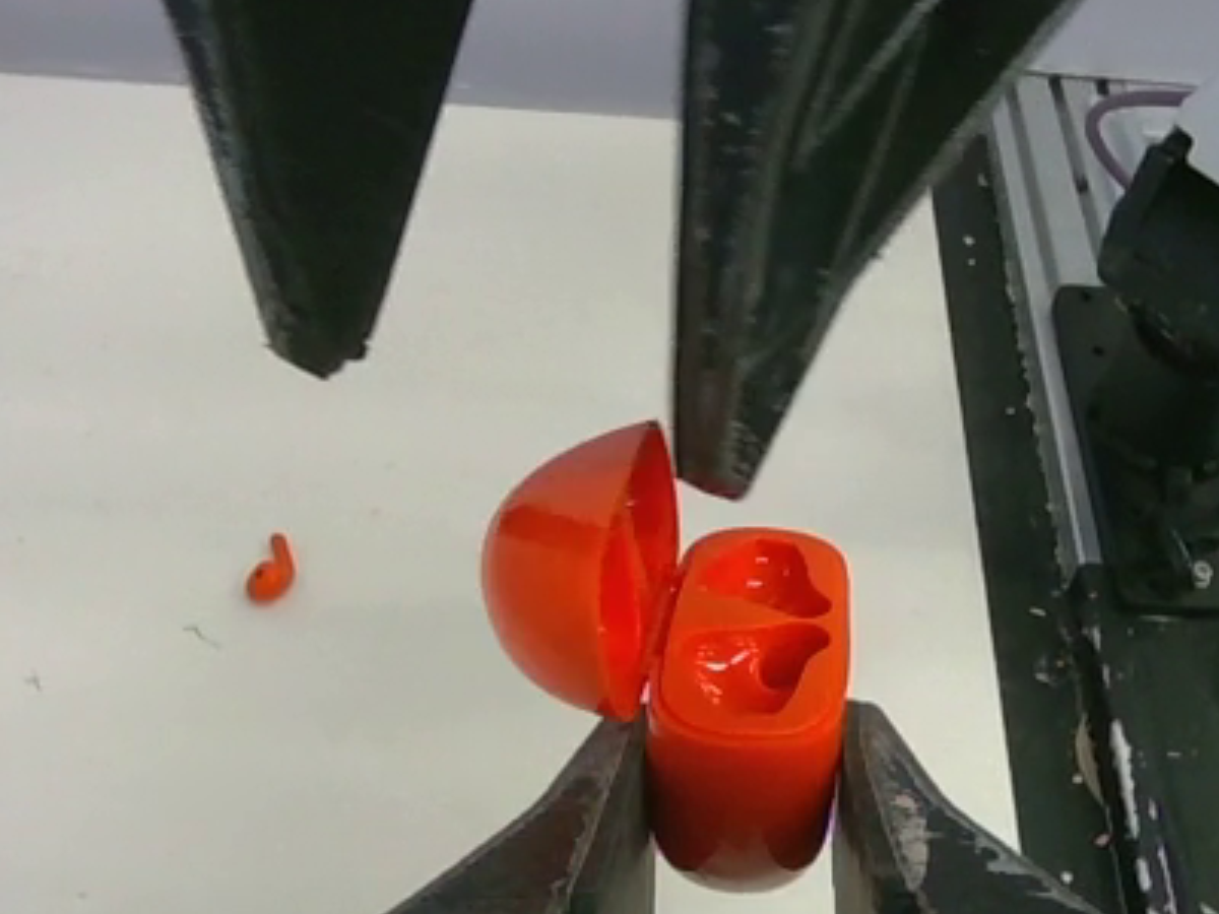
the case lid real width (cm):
2.1
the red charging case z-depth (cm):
12.6
